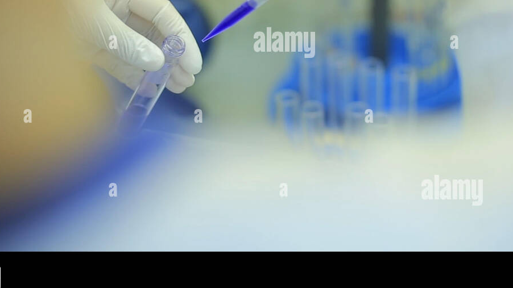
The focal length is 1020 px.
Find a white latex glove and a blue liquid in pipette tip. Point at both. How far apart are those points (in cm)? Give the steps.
White latex glove: pixel (127, 24), depth ~ 76.6 cm
Blue liquid in pipette tip: pixel (230, 19), depth ~ 75.5 cm
Difference across the image ~ 7.8 cm
Depth difference = 76.6 - 75.5 = 1.1 cm
Distance = sqrt(difference across the image**2 + depth difference**2) = sqrt(7.8**2 + 1.1**2) = 7.9 cm
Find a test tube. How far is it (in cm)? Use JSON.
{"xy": [150, 87], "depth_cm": 76.2}
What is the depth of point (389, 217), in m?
0.769
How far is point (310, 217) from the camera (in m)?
0.771
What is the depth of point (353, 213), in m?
0.770
